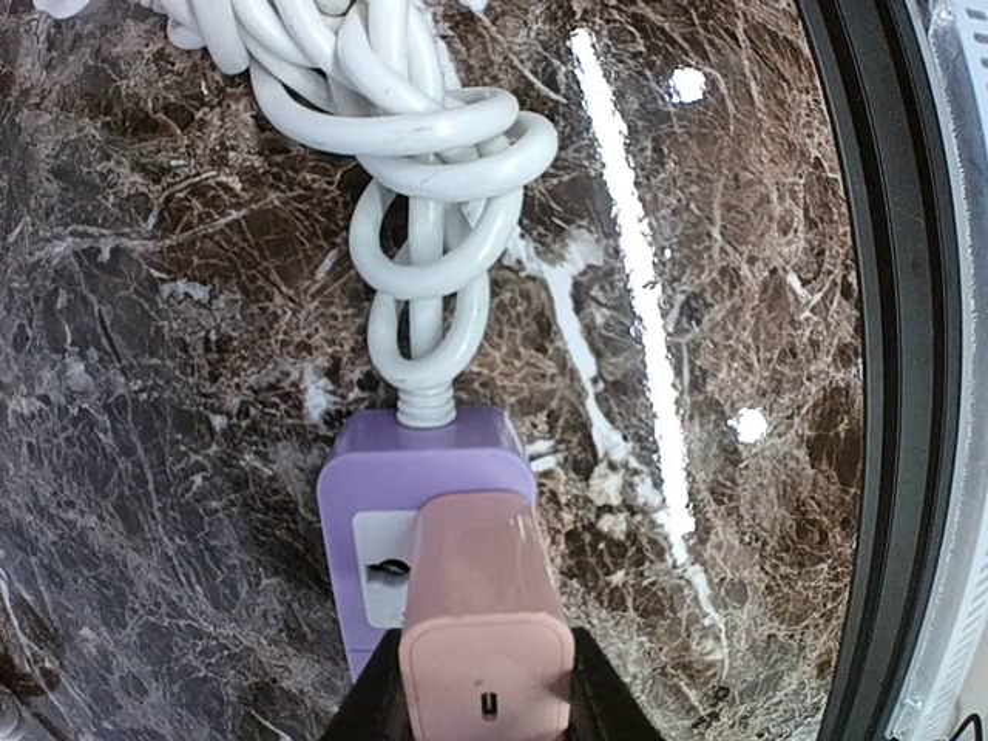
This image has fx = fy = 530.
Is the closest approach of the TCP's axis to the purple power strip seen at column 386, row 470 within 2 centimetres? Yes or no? no
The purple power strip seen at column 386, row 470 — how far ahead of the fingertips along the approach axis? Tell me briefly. Still 3 centimetres.
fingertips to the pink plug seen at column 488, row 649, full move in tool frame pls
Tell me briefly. The move is 0 centimetres to the left, 2 centimetres up and 1 centimetre back.
